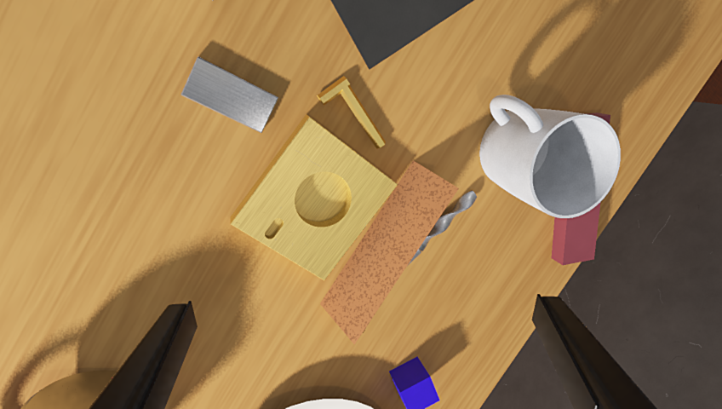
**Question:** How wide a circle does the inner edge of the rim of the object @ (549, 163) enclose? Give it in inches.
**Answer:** 2.8

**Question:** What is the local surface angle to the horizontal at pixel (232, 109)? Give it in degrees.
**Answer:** 0

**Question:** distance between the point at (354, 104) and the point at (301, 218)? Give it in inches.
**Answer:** 3.7

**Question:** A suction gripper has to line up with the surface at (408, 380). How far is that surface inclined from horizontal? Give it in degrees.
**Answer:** 90

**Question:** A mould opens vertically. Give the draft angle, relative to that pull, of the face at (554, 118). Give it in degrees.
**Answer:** 0

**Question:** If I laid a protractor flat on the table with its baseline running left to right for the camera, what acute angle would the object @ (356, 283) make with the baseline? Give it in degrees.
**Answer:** 56

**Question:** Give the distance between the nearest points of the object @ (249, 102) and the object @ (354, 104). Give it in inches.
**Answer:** 1.1

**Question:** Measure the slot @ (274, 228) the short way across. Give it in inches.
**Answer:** 0.3

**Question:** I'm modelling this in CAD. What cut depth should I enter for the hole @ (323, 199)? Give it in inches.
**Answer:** 0.5

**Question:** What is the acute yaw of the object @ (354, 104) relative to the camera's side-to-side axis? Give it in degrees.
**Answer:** 56

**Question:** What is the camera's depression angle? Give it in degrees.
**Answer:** 66

